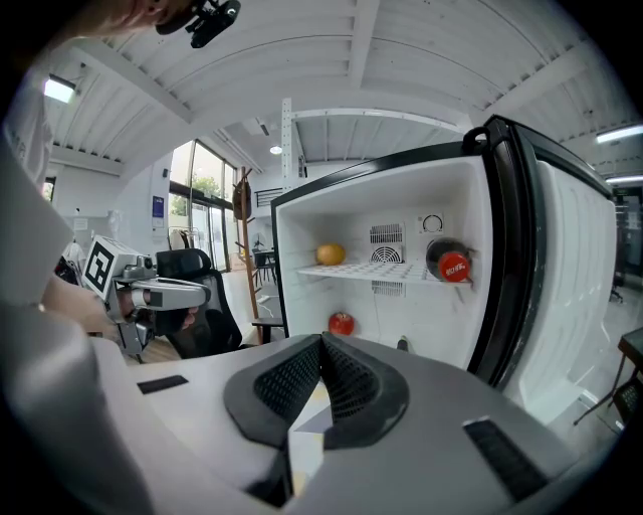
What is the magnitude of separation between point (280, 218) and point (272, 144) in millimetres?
5821

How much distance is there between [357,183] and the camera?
0.686 feet

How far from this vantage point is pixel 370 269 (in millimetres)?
326

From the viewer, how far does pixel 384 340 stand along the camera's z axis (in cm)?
41.7

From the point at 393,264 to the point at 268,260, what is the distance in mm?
3409

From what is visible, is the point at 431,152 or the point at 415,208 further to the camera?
the point at 415,208

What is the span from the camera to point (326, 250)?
38.8 cm

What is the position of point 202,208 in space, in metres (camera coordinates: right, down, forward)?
(-3.557, -1.469, 3.731)

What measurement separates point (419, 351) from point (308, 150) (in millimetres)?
1317

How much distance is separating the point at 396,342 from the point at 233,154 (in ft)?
21.17

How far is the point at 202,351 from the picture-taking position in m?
0.62

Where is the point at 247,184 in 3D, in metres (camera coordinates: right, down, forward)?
(-0.519, -0.514, 0.942)

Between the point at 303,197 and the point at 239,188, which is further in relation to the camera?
the point at 239,188

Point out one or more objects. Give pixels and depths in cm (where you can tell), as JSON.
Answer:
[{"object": "orange", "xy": [329, 253], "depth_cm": 38.6}, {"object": "red fruit", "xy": [342, 323], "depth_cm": 44.8}, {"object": "fridge door", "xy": [563, 271]}]

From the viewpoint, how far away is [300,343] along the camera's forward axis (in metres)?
0.09

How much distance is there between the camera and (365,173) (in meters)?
0.20

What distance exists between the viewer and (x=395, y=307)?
15.50 inches

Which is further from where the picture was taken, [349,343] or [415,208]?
[415,208]
